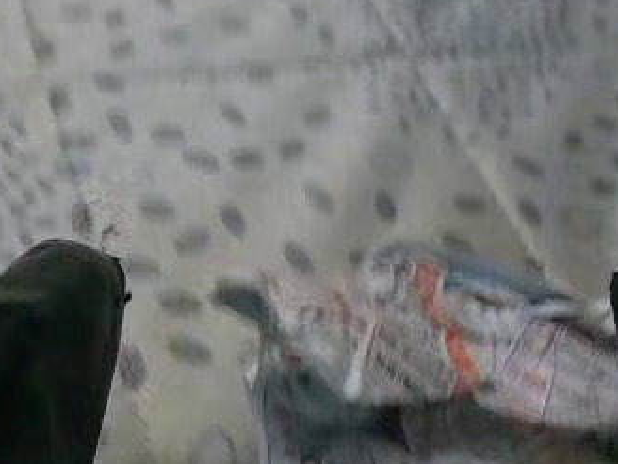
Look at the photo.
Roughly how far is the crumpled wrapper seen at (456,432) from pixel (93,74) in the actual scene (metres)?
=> It's about 0.119 meters.
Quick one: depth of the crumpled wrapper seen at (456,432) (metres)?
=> 0.119 meters or so.
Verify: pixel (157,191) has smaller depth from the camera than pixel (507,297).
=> Nope.
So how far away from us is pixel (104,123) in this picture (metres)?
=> Pixel (104,123) sits about 0.173 meters away.
